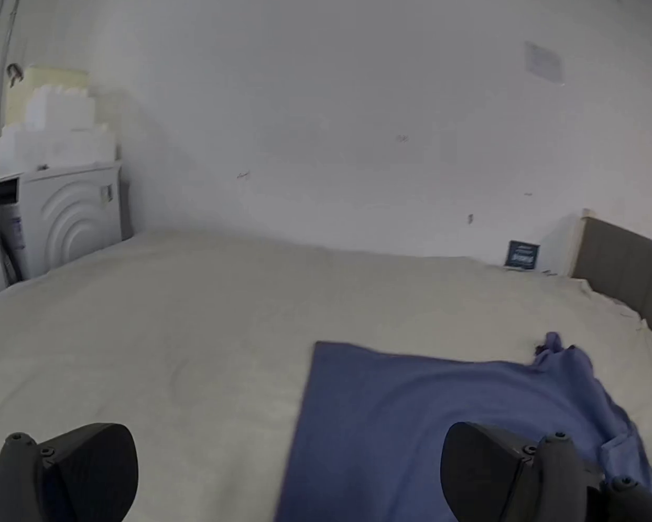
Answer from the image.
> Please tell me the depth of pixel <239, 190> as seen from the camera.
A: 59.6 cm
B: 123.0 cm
B
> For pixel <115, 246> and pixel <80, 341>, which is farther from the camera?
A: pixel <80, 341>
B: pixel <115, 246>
B
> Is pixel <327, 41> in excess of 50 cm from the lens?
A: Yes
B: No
A
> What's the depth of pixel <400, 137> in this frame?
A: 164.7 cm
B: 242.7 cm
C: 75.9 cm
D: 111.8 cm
D
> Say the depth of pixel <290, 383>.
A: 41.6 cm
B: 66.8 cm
A
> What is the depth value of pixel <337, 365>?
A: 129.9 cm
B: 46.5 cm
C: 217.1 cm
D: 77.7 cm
B
